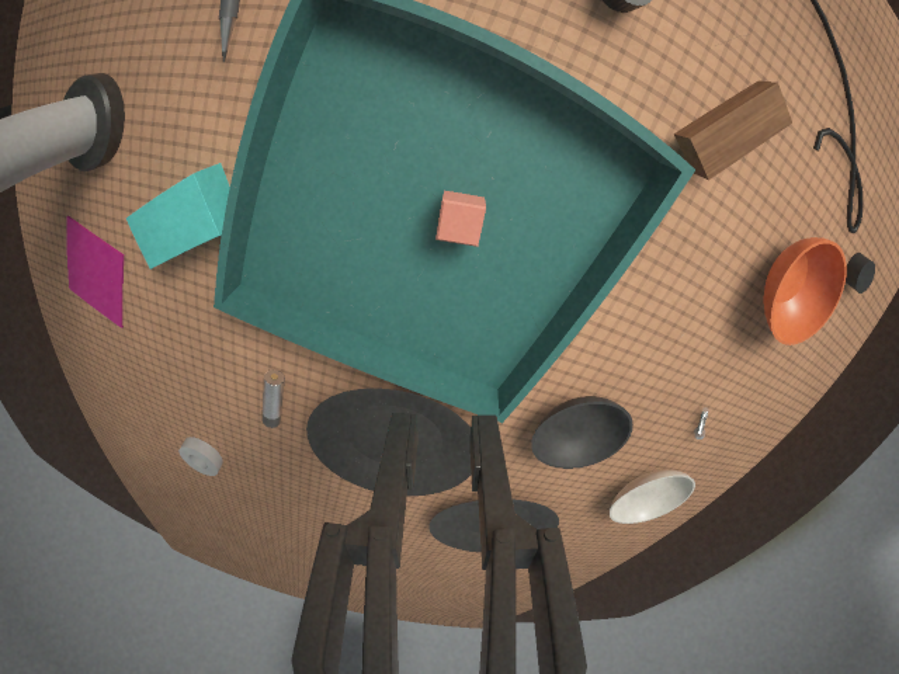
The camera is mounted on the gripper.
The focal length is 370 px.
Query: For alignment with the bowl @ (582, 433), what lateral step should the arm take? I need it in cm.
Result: 14.1 centimeters right
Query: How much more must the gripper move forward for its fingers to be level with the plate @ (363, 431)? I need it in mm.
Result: Around 156 millimeters
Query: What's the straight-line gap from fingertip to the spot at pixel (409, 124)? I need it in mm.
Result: Around 182 millimeters
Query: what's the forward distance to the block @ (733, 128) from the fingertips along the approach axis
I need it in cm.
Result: Around 10.3 centimeters
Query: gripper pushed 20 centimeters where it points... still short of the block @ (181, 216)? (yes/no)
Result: No
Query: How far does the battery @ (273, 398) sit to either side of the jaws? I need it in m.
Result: 0.170 meters left
